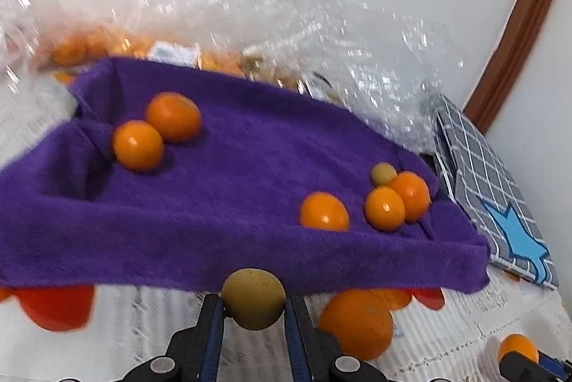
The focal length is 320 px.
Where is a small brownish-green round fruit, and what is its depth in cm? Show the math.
Location: (253, 294)
Edge pixels: (230, 275), (276, 319)
Size in pixels = sqrt((276 - 230)**2 + (319 - 275)**2) = 64 px
Real size ~ 2.6 cm
Distance from the camera = focal length * real size / size in pixels = 320 * 2.6 / 64 = 13.0 cm
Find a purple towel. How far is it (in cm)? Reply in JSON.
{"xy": [63, 215], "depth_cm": 11.7}
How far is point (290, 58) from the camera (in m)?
0.357
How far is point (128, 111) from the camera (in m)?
0.241
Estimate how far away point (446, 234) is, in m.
0.258
